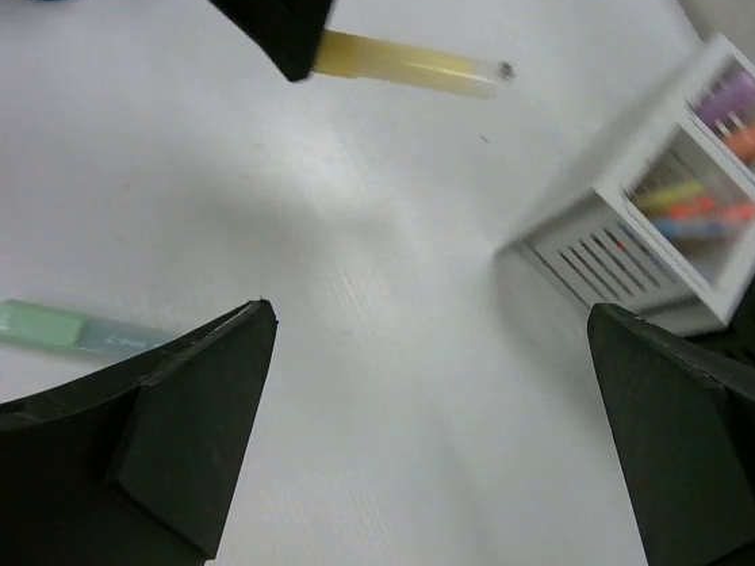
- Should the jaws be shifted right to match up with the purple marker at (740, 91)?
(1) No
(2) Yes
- (2) Yes
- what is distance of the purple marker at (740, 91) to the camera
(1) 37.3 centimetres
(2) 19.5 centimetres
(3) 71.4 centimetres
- (1) 37.3 centimetres
